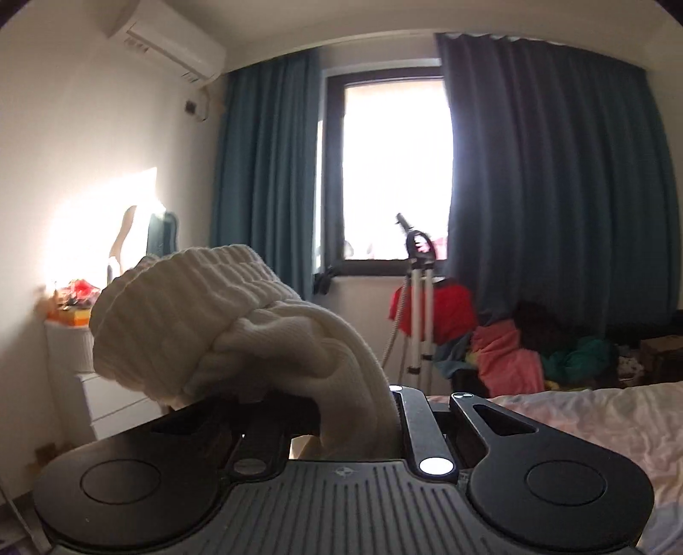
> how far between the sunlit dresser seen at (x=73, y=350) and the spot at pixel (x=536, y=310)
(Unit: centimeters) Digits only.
206.8
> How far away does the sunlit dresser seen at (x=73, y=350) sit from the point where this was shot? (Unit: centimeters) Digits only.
82.4
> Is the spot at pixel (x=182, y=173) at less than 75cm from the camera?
No
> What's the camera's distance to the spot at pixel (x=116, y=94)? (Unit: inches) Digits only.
44.1
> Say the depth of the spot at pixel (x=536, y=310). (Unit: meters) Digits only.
1.442
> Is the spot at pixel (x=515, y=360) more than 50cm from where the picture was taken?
Yes
